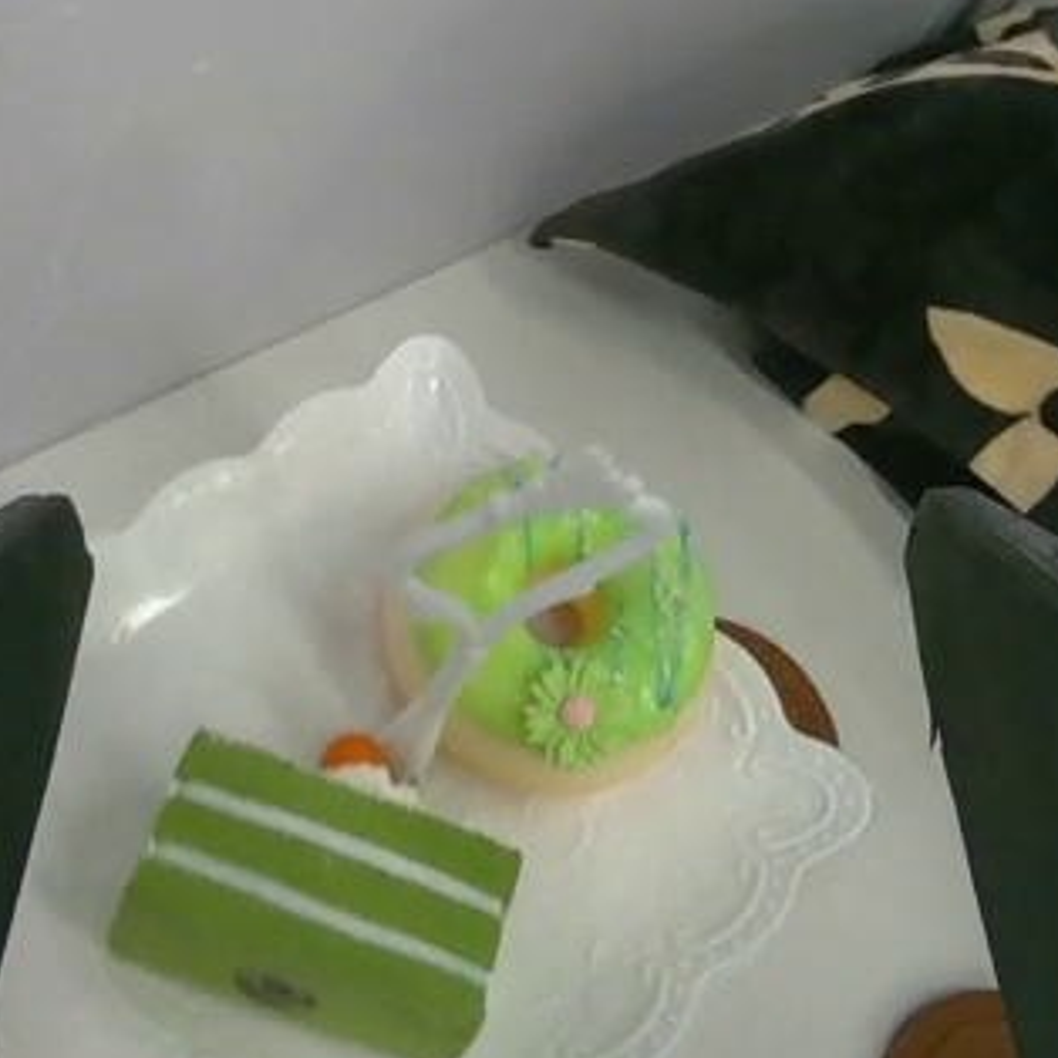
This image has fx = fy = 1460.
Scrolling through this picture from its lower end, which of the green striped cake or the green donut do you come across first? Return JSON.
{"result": "the green striped cake"}
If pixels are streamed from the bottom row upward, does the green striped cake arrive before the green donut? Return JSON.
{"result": "yes"}
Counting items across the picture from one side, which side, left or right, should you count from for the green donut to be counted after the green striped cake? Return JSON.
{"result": "left"}
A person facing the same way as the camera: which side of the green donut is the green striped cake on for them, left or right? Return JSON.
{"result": "left"}
